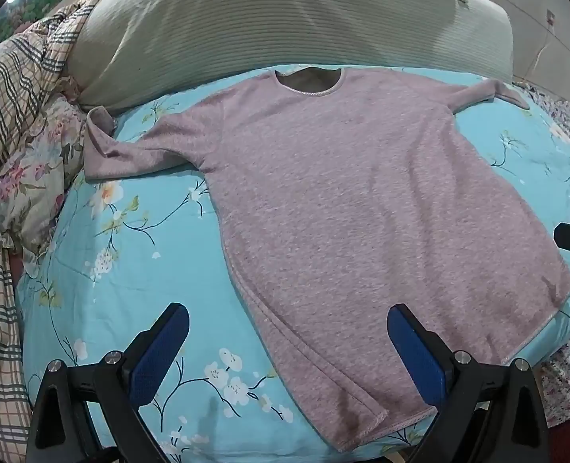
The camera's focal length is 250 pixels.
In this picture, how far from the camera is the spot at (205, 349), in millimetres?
It's about 218 millimetres away.
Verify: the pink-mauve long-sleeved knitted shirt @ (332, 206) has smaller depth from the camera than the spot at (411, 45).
Yes
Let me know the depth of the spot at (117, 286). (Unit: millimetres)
Somewhere near 277 millimetres.
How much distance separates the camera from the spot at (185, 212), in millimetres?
337 millimetres.
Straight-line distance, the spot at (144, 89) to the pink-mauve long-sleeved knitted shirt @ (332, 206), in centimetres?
Roughly 62.3 centimetres.
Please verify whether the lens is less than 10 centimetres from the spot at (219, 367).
No
